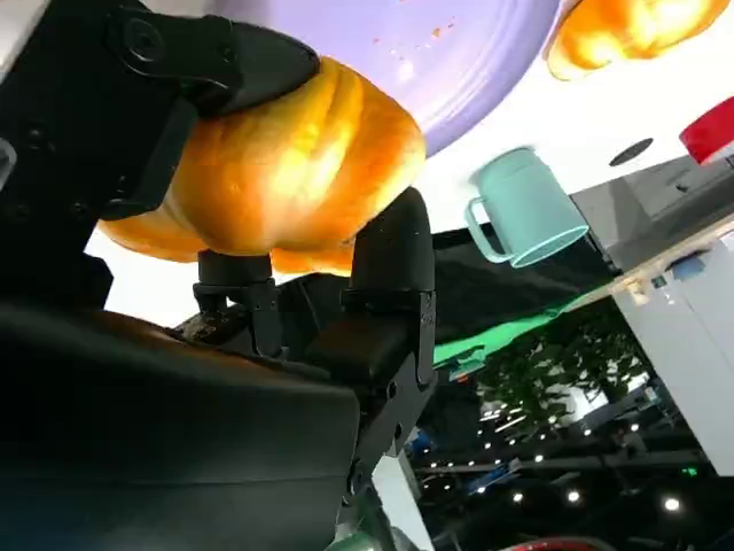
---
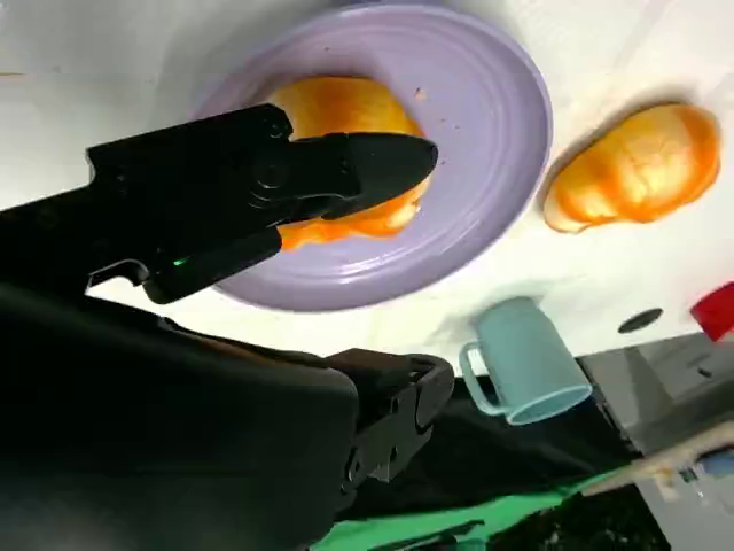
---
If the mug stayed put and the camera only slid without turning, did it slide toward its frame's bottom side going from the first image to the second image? No.
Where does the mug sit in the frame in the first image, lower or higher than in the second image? Higher.
